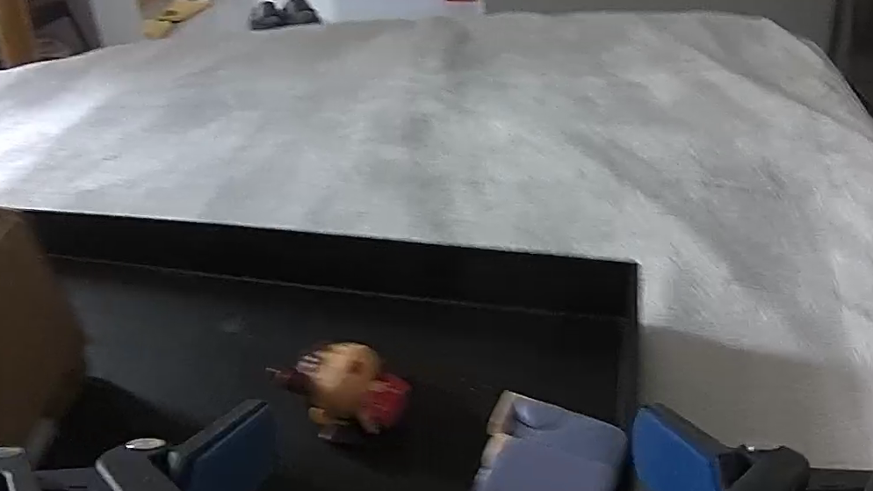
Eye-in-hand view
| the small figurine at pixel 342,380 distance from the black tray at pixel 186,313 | 127 mm |
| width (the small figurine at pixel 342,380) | 37 mm |
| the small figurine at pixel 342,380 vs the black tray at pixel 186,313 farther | The black tray |
